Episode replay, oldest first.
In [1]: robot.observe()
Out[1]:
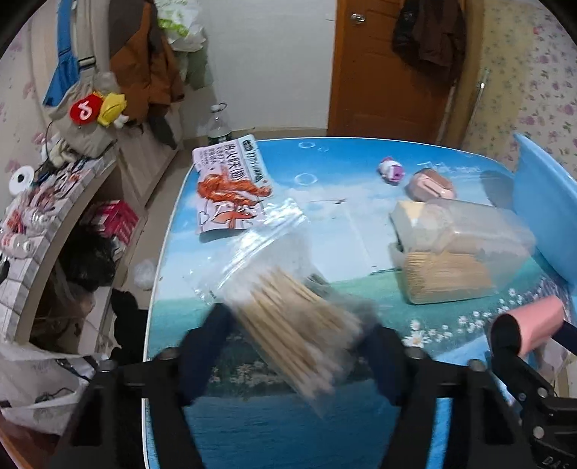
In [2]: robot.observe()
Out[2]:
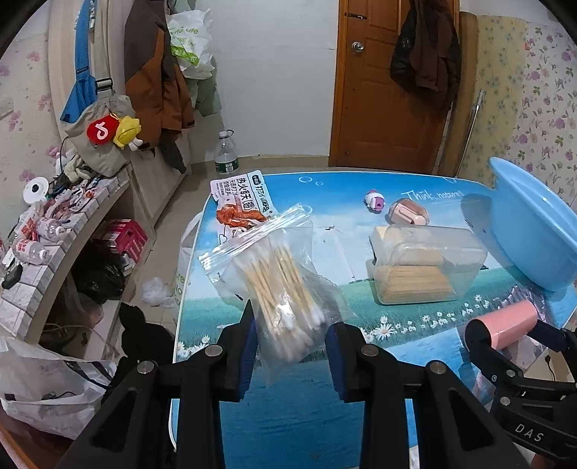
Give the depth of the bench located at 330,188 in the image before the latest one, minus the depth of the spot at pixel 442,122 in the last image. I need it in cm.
-111.9cm
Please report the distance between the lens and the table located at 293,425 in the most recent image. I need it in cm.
10.3cm
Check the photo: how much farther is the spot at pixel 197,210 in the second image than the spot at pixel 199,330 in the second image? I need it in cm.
107.5cm
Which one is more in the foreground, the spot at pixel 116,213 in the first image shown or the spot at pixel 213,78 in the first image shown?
the spot at pixel 116,213 in the first image shown
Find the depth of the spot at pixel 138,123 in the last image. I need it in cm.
60.8cm
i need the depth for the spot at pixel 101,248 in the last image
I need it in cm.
72.1cm
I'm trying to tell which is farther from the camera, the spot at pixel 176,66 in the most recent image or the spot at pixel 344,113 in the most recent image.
the spot at pixel 344,113 in the most recent image
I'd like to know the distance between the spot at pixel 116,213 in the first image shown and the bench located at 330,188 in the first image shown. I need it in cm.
88.9cm
